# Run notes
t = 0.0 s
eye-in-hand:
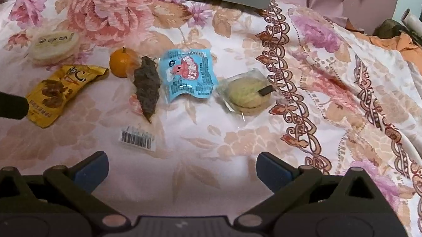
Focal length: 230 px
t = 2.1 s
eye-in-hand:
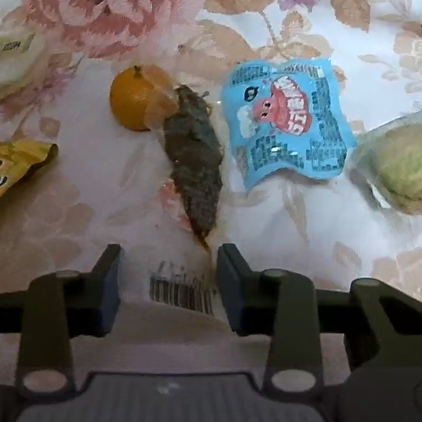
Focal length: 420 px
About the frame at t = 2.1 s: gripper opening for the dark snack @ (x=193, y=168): 2.4 cm.
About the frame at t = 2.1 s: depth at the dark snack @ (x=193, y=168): 18.0 cm.
